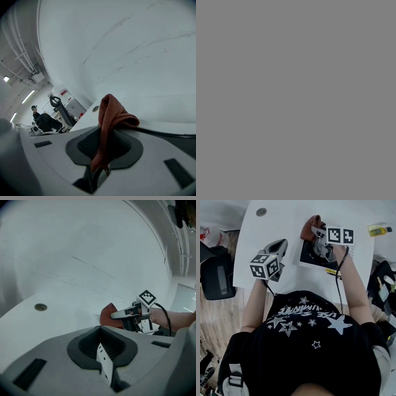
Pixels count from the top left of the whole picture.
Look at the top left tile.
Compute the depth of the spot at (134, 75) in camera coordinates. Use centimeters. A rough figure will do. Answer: 20 centimeters
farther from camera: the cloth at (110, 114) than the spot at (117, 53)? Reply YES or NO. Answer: NO
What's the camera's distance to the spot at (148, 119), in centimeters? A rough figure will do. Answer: 16 centimeters
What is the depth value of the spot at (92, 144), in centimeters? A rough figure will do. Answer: 7 centimeters
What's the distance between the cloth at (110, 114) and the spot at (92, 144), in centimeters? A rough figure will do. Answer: 6 centimeters
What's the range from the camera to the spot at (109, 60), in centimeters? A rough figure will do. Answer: 23 centimeters
